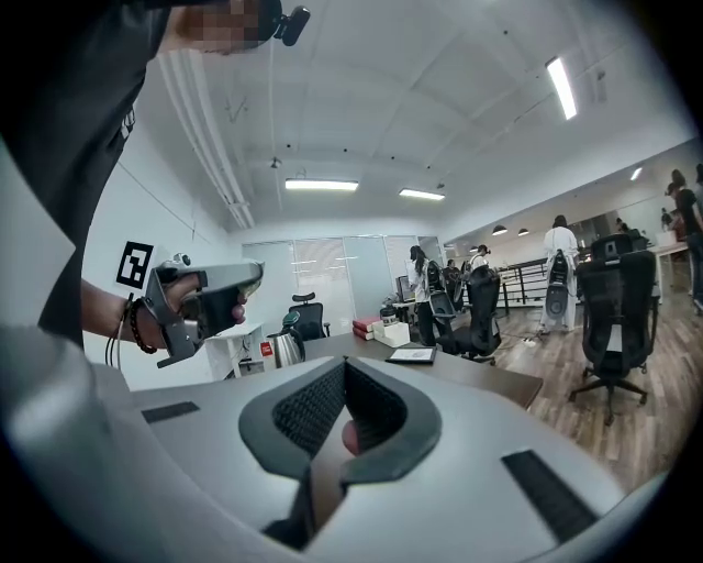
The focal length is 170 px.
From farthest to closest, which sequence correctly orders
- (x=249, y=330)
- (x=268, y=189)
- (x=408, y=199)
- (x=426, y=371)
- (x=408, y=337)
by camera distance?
(x=408, y=199) > (x=268, y=189) > (x=249, y=330) > (x=408, y=337) > (x=426, y=371)

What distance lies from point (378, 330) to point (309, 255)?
9.255ft

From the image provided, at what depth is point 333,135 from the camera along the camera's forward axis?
2.394m

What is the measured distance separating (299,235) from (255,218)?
1048mm

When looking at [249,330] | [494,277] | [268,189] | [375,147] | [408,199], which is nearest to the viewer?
[494,277]

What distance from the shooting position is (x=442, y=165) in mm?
3326

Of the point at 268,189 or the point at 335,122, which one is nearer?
the point at 335,122

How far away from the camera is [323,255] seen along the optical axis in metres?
3.598

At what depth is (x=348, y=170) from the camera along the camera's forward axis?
3172mm

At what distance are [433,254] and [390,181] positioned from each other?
2438 mm

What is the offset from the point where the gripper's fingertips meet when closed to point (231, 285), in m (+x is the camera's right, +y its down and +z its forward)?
(-0.136, -0.042, 0.070)

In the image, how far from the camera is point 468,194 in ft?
12.085

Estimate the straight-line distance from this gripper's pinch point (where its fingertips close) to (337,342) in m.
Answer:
1.079

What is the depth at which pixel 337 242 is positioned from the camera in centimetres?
374.1

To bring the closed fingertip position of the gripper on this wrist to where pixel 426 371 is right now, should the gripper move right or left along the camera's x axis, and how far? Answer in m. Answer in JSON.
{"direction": "right", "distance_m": 0.287}

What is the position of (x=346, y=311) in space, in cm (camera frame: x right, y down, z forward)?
(-5.7, 76.4, 355.9)

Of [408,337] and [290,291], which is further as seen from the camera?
[290,291]

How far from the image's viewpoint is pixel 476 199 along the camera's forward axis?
3532 mm

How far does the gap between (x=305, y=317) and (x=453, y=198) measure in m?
5.137

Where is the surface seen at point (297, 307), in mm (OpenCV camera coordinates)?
(-795, 469, 2449)

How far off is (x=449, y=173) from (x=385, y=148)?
82.08 inches

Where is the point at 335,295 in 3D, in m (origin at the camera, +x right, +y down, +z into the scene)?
(-0.293, 0.401, 3.543)

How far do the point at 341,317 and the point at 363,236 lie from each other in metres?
1.953

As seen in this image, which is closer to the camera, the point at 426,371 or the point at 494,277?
the point at 426,371

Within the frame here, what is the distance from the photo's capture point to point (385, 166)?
10.390ft

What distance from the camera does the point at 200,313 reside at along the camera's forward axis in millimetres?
168

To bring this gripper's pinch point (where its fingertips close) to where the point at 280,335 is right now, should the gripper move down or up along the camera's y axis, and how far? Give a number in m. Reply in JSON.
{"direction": "down", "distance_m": 0.179}
